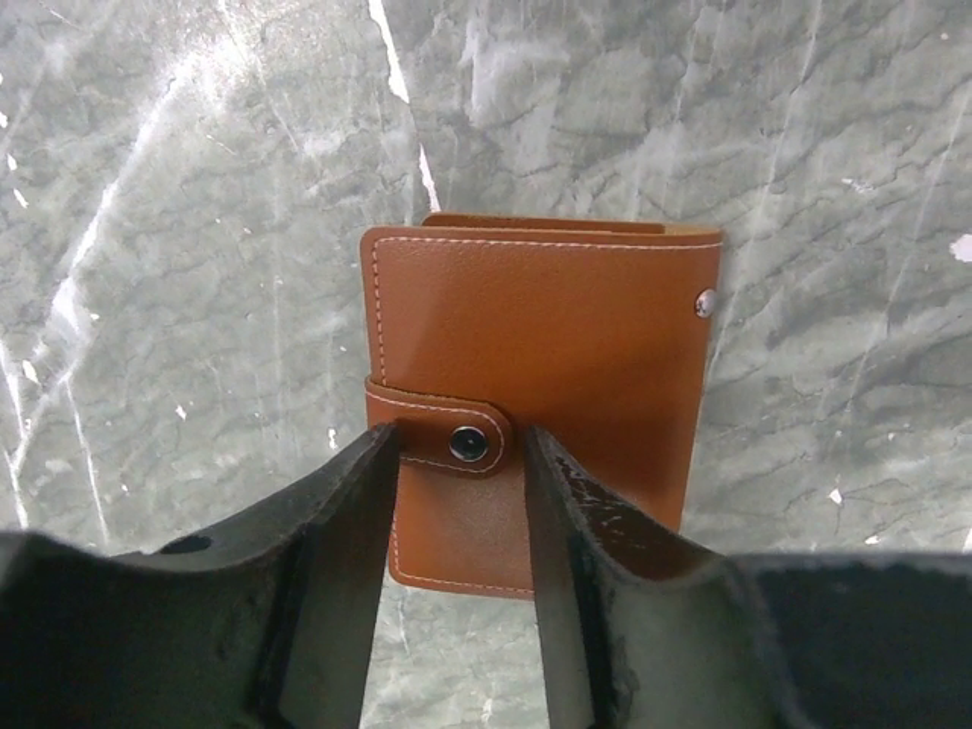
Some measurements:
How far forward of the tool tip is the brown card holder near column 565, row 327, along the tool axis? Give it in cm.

1.3 centimetres along the approach axis.

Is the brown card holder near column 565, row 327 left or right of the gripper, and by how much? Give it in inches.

Estimate: 0.7 inches to the right.

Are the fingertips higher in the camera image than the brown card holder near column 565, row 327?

No.

